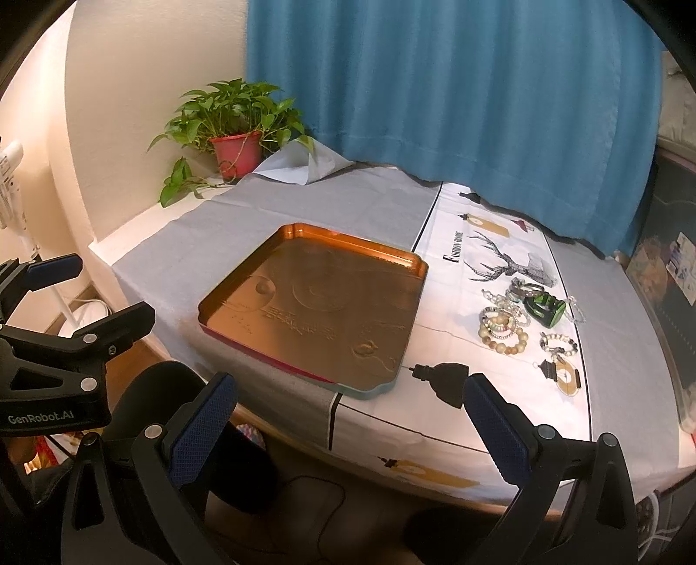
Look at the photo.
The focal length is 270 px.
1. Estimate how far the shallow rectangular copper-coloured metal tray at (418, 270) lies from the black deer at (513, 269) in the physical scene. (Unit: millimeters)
208 millimeters.
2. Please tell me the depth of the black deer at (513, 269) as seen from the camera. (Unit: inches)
17.2 inches.
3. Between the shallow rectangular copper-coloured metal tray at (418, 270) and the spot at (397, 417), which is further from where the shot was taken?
The shallow rectangular copper-coloured metal tray at (418, 270).
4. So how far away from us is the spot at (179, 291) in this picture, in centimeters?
34.0 centimeters.
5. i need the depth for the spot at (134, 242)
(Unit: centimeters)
44.2 centimeters.
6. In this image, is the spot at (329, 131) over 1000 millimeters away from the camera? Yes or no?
No.
